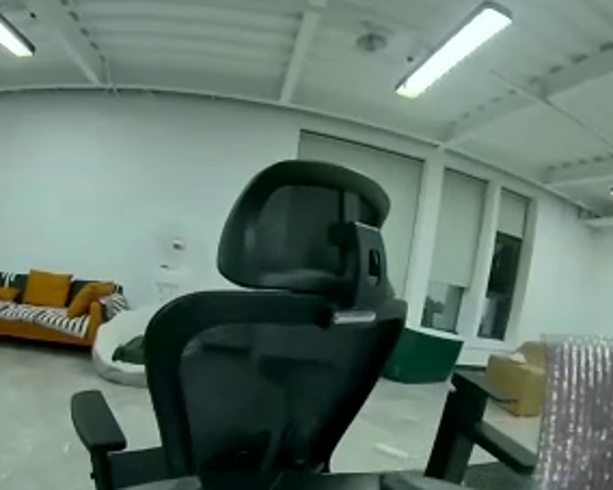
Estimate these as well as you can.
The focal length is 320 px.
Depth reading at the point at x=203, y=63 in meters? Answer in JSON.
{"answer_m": 3.06}
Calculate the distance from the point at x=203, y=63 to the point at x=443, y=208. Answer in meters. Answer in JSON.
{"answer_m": 3.14}
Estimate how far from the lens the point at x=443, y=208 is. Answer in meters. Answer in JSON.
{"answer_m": 4.02}
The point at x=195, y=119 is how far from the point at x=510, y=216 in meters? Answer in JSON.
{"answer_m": 4.13}
